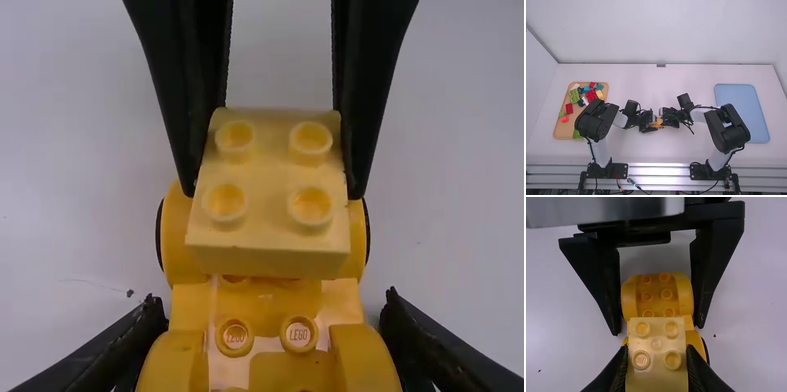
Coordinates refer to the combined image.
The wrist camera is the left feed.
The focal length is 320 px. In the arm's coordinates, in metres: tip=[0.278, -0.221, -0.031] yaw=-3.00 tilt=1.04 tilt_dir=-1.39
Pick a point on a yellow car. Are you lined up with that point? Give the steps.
Yellow car: at (269, 306)
Spot straight below the gripper: (270, 315)
Gap right in the picture ≈ 0.001 m
Gap up in the picture ≈ 0.000 m
Picture right, in the arm's axes = (cos(yaw), sin(yaw)) = (cos(-3.00), sin(-3.00)) = (-0.990, -0.141)
Picture up, in the arm's axes = (-sin(yaw), cos(yaw)) = (0.141, -0.990)
Move = gap right × picture right + gap up × picture up = 0.001 × (-0.990, -0.141) + 0.000 × (0.141, -0.990) = (-0.001, 0.000) m
Target = tip + move = (0.278, -0.221) + (-0.001, 0.000) = (0.277, -0.221) m
Length of the move = √((-0.001)² + 0.000²) = 0.001 m
Lined up (within 0.02 m)? 0.001 < 0.02, so yes
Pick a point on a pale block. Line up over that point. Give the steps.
Pale block: at (268, 188)
Spot straight below the gripper: (270, 315)
Gap right in the picture ≈ 0.002 m
Gap up in the picture ≈ 0.019 m
Picture right, in the arm's axes = (cos(yaw), sin(yaw)) = (cos(-3.00), sin(-3.00)) = (-0.990, -0.141)
Picture up, in the arm's axes = (-sin(yaw), cos(yaw)) = (0.141, -0.990)
Move = gap right × picture right + gap up × picture up = 0.002 × (-0.990, -0.141) + 0.019 × (0.141, -0.990) = (0.001, -0.019) m
Target = tip + move = (0.278, -0.221) + (0.001, -0.019) = (0.279, -0.240) m
Length of the move = √(0.001² + (-0.019)²) = 0.019 m
Lined up before moving (within 0.02 m)? 0.019 < 0.02, so yes
